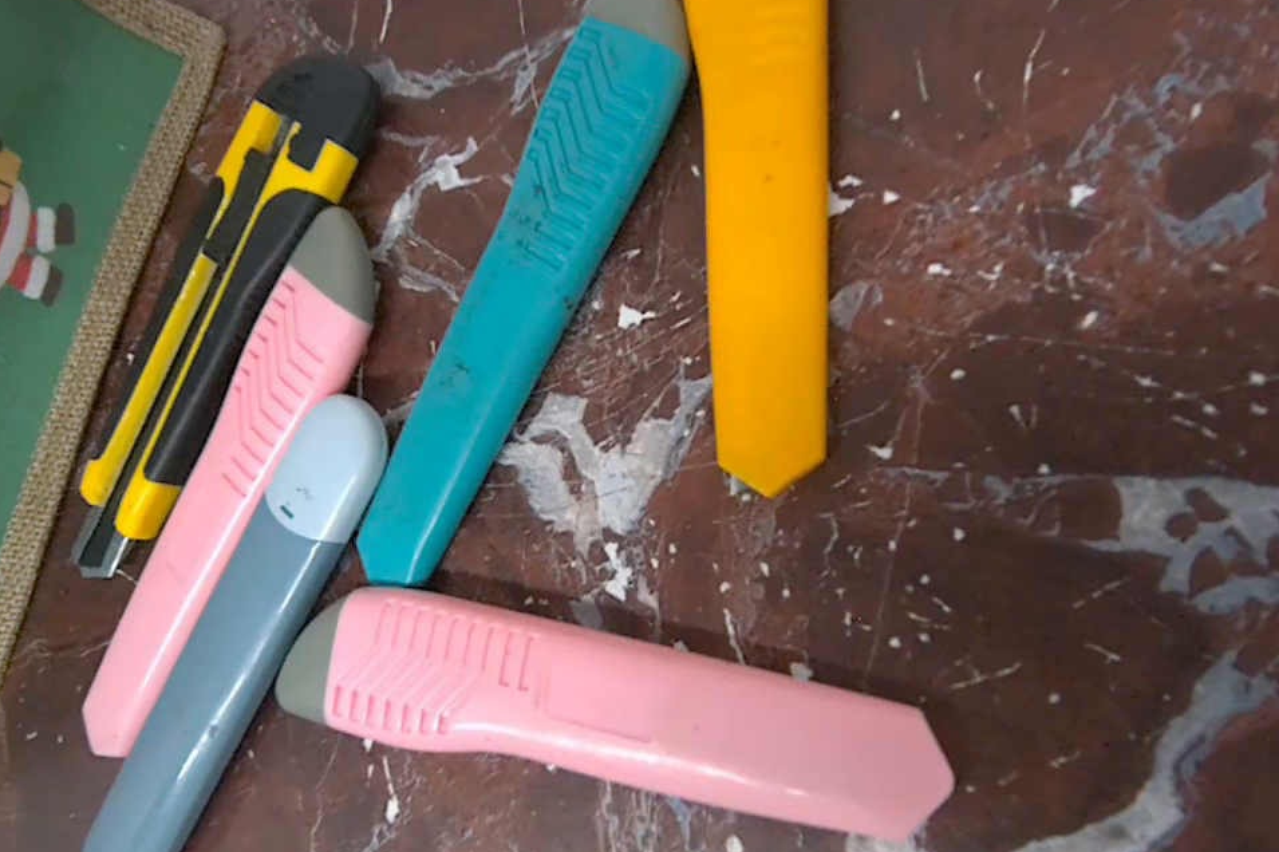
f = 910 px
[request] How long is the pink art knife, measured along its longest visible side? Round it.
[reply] 15 cm
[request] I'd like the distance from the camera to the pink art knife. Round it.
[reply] 19 cm
